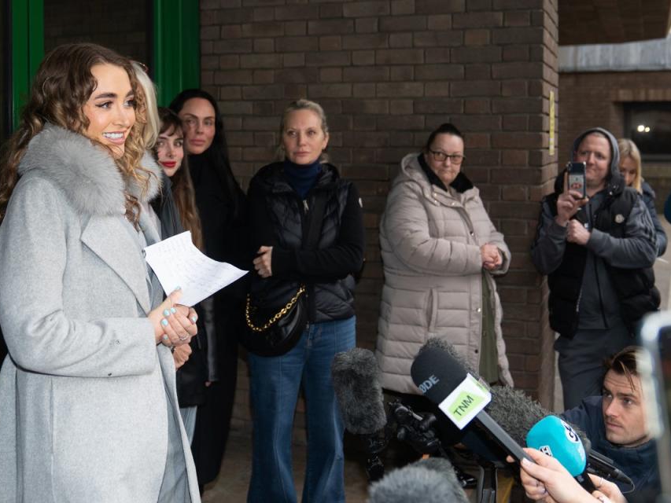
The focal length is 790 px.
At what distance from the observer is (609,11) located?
9005 mm

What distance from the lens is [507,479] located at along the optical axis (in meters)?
3.68

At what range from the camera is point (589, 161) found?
14.9ft

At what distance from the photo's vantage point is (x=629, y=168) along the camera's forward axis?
5.86m

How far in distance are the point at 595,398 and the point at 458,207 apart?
183cm

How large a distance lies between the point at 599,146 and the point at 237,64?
236 centimetres

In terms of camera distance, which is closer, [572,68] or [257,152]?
[257,152]

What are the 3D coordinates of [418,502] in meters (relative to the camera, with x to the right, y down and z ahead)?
(0.14, 0.43, 1.37)

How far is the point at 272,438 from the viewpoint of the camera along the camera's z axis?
154 inches

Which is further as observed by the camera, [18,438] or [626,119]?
[626,119]

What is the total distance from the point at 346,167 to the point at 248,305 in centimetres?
154

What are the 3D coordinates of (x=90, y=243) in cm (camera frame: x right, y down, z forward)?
(-67, -2, 217)

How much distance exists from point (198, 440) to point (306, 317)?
0.77m

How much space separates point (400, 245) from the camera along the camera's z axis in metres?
4.34

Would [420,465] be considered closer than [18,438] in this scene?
Yes

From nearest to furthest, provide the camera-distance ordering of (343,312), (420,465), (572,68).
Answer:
(420,465) < (343,312) < (572,68)

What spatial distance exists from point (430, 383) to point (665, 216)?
2984 millimetres

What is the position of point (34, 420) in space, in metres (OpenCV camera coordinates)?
(-0.81, 0.46, 2.14)

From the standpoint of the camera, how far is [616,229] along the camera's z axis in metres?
4.47

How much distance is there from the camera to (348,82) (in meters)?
5.07

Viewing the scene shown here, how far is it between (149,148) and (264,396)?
4.88ft

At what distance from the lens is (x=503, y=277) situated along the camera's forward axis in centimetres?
492

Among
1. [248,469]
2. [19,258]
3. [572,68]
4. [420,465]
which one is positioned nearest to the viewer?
[420,465]
